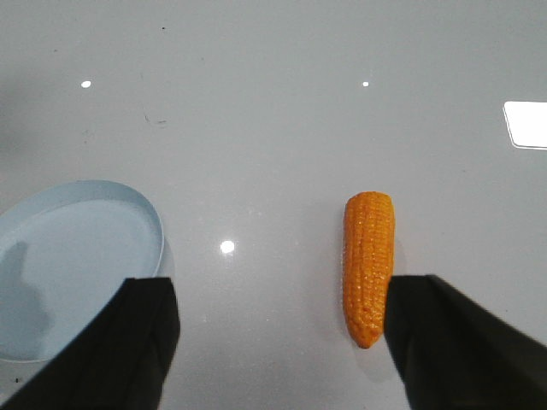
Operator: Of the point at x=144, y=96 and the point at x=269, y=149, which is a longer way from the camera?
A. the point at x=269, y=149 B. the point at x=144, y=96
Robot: B.
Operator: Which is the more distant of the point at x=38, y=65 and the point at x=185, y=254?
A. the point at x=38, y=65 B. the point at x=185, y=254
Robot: A.
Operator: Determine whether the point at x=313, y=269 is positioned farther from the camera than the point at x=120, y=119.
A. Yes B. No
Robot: B.
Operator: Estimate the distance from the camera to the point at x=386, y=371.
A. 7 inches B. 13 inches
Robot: B.
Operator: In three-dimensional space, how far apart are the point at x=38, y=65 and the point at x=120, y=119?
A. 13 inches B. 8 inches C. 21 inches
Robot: B.
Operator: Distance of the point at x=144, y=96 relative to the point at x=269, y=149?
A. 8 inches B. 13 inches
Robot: A.
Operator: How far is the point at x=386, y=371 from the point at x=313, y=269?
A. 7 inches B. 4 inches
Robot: B.
